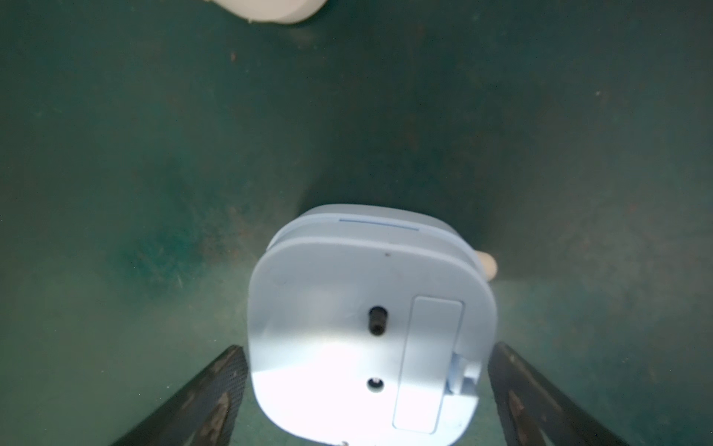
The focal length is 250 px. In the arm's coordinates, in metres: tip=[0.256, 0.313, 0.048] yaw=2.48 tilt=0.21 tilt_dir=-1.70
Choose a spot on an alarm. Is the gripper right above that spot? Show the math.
Alarm: at (347, 309)
Going straight down, the gripper lands at: (363, 361)
Offset right in the image ≈ -0.005 m
Offset up in the image ≈ 0.023 m
Image right, in the arm's axes = (cos(yaw), sin(yaw)) = (cos(2.48), sin(2.48)) = (-0.789, 0.614)
Image up, in the arm's axes = (-sin(yaw), cos(yaw)) = (-0.614, -0.789)
Move = offset right · image right + offset up · image up = -0.005 · (-0.789, 0.614) + 0.023 · (-0.614, -0.789) = (-0.010, -0.021) m
New position = tip + move = (0.256, 0.313) + (-0.010, -0.021) = (0.246, 0.292) m
Length of the move = √((-0.010)² + (-0.021)²) = 0.023 m
Lined up (within 0.02 m)? 0.023 ≥ 0.02, so no
